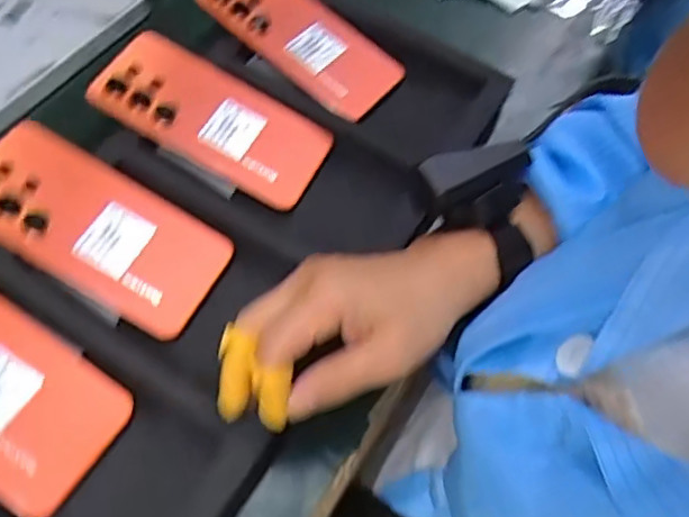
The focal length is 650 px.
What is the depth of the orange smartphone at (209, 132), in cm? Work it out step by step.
Opposite edges: (111, 61), (313, 177)
Physical span across the line of sight ≈ 17.3 cm
Span in the image = √((313 - 111)² + (177 - 61)²) = 233 px
Distance from the camera = focal length · physical span / span in the image = 650 · 17.3 / 233 = 48.3 cm
